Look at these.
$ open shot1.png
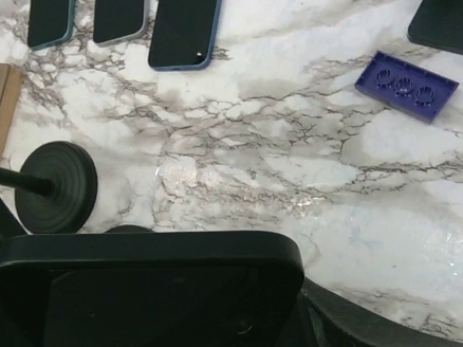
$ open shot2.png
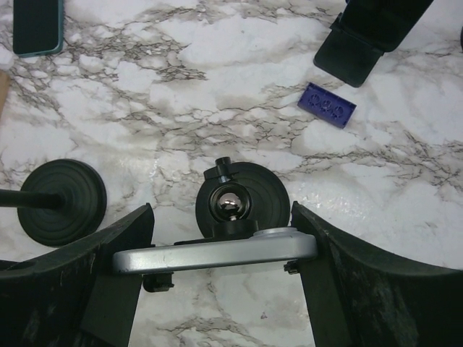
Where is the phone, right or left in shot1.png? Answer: Left.
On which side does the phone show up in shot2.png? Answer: Left.
